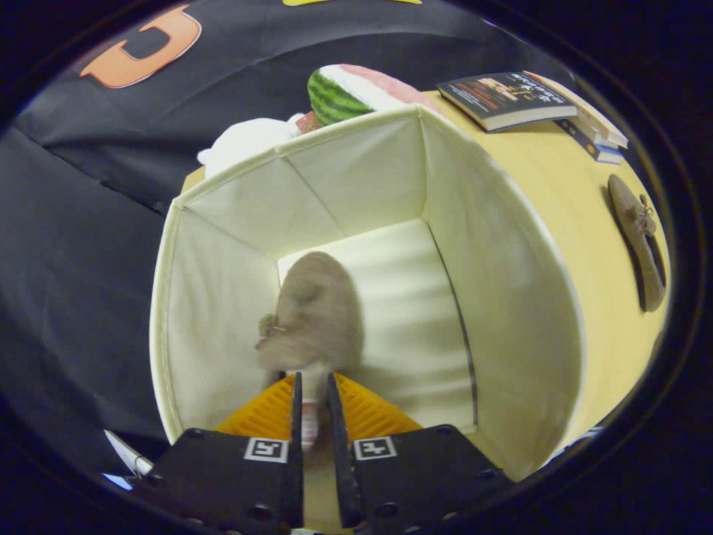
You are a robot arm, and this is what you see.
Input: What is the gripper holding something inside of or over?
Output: An open cream-coloured fabric bin
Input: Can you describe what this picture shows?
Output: A robot-style gripper with orange fingers holds a brown shoe over an open cream fabric bin, with books, another brown shoe and a watermelon-patterned item around it on a yellowish surface.
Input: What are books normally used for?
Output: Books are normally used for reading.
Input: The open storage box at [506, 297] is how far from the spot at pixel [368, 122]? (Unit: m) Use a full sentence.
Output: The spot at pixel [368, 122] and the open storage box at [506, 297] sit about 0.131 m from each other.
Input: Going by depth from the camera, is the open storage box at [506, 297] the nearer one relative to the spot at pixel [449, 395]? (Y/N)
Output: Y.
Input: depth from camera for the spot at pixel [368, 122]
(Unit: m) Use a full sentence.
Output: Along the camera's viewing axis, the spot at pixel [368, 122] is 0.114 m out.
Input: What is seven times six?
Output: Seven times six is forty-two.
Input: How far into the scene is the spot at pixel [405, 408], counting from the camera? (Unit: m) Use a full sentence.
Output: From the viewpoint of this photo, the spot at pixel [405, 408] is 0.182 m away.
